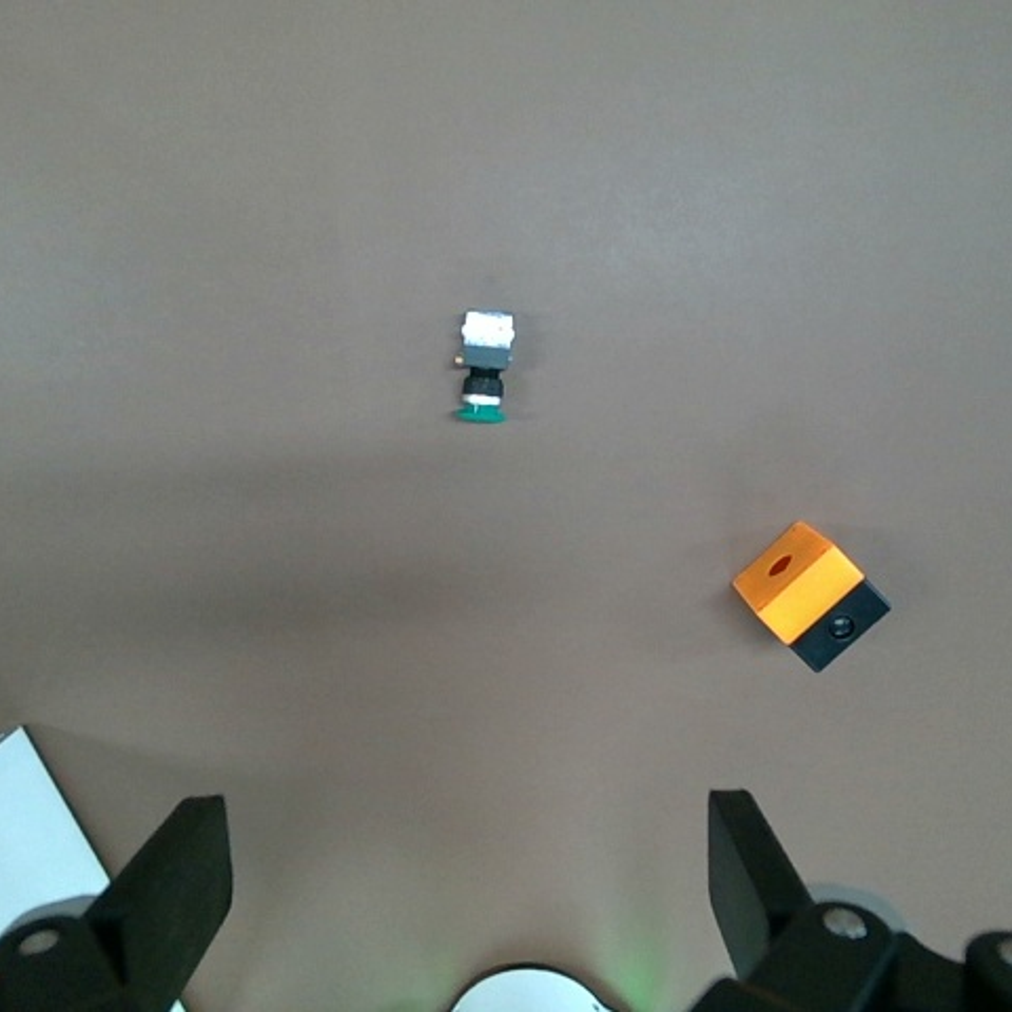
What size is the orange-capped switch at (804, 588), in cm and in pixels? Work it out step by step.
True size ≈ 8.9 cm
Endpoints: (768, 550), (853, 641)
Size in the image = √((853 − 768)² + (641 − 550)²) = 125 px
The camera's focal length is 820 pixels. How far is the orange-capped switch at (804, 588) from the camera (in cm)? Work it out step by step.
Distance from the camera = focal length × true size / size in the image = 820 × 8.9 / 125 = 58.4 cm
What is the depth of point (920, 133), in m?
0.57
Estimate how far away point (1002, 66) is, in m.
0.56
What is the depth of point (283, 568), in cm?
64.0
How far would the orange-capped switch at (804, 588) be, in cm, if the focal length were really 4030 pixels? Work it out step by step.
Distance from the camera = focal length × true size / size in the image = 4030 × 8.9 / 125 = 286.9 cm
